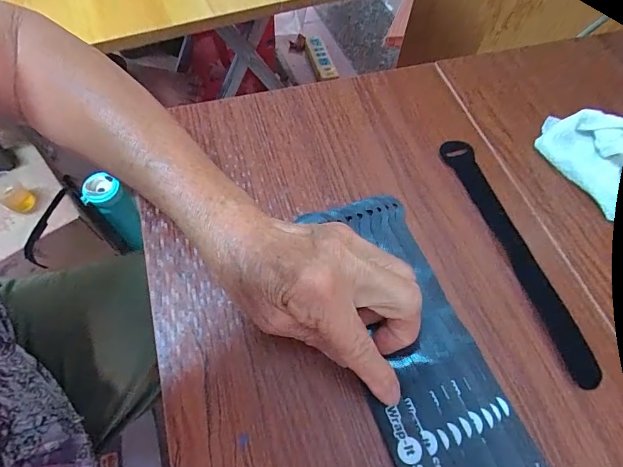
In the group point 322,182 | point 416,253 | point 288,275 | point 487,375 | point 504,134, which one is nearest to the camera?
point 288,275

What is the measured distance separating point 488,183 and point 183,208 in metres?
0.232

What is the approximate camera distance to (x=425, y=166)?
30.7cm

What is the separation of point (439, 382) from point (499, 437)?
0.043 metres

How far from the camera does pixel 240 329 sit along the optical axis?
0.777 feet

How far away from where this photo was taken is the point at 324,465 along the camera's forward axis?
0.672ft

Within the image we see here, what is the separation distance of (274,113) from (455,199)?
0.545 feet

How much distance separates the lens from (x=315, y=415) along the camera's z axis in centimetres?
21.6

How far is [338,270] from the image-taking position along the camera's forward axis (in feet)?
0.605

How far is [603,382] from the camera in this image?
0.768ft

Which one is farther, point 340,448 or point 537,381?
point 537,381

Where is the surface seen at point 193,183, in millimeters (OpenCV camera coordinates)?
(-69, -29, 220)

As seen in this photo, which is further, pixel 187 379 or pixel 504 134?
pixel 504 134

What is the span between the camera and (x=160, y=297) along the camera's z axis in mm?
242

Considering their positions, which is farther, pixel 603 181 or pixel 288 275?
pixel 603 181

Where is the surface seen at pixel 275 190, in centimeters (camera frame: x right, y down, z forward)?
(-2.8, -3.3, 29.0)

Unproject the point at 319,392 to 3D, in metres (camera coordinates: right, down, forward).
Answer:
(0.005, 0.094, 0.221)

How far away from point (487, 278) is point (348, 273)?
0.425 ft

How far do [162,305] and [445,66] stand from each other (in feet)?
1.076

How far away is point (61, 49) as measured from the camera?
0.246 m

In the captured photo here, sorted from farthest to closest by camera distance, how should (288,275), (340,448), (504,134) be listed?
(504,134) > (340,448) > (288,275)

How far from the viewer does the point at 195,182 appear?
22.1cm

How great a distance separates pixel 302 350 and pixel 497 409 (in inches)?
4.70
